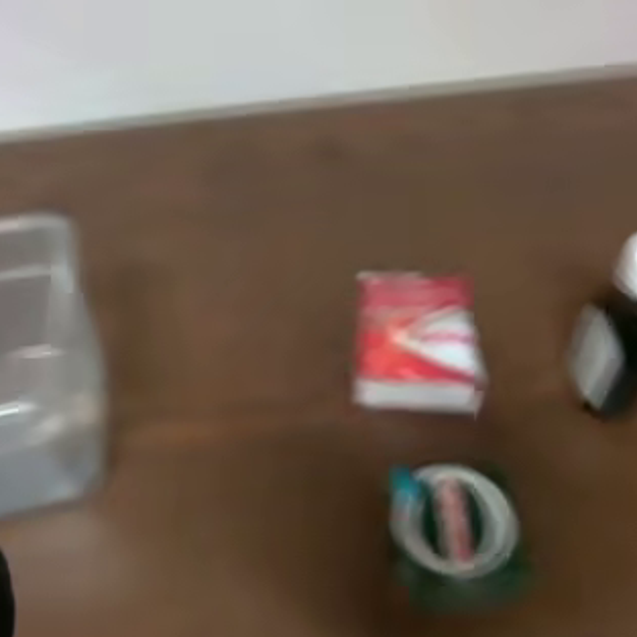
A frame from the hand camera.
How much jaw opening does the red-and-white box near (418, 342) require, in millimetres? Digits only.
68
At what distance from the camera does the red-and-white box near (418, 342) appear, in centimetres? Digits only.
37.8
